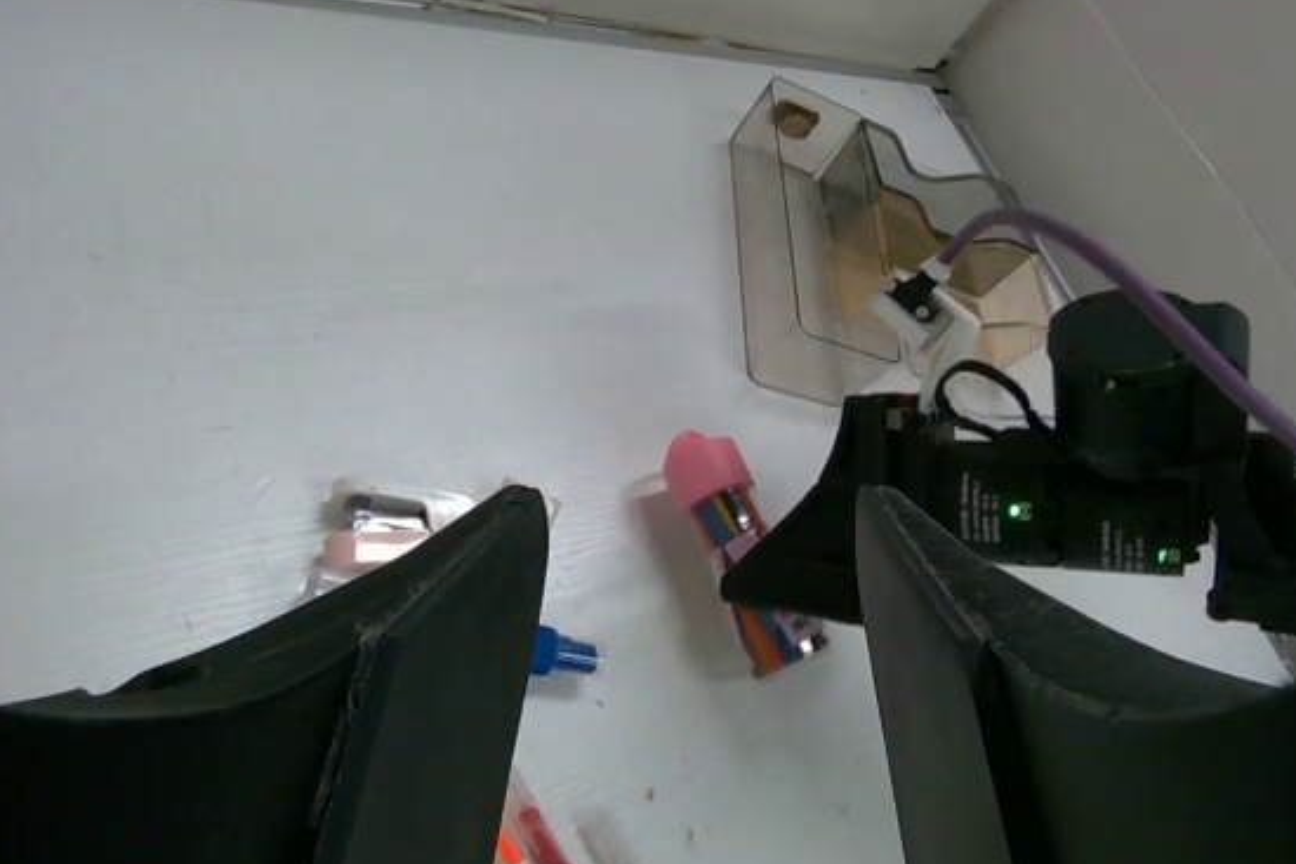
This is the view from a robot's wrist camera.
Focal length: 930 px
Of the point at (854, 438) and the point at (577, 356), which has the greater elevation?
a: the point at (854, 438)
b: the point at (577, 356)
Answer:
a
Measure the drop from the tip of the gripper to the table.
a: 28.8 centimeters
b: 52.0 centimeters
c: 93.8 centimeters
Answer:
a
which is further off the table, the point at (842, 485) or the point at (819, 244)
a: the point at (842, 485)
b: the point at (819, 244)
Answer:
a
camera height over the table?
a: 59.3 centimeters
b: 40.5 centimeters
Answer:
b
